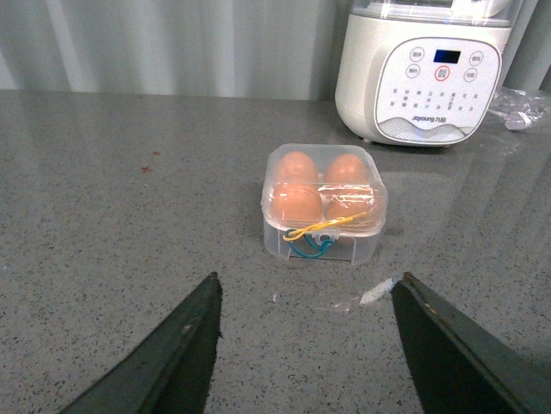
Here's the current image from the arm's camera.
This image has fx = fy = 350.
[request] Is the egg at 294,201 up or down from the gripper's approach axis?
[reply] down
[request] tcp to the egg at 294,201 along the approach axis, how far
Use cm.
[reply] 15.2 cm
